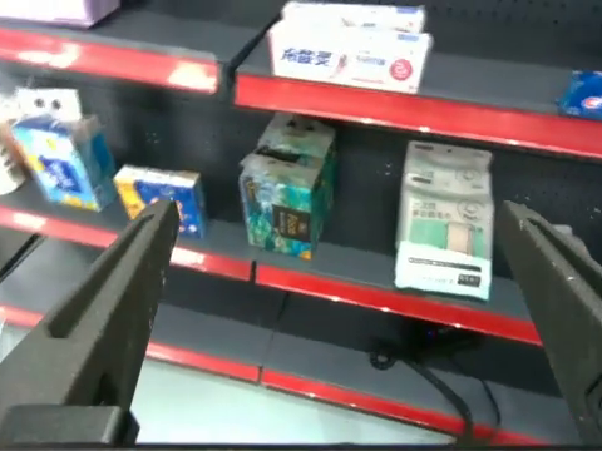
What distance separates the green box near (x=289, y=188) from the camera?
69.9 centimetres.
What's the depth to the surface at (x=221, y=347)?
105.2 centimetres.
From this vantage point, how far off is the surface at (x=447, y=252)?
76.2 centimetres.
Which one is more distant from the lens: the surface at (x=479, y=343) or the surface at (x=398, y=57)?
The surface at (x=479, y=343).
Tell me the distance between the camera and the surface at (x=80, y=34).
57.5 centimetres.
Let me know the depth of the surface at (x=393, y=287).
76.8 centimetres.
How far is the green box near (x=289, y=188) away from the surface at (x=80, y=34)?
36.8 centimetres.
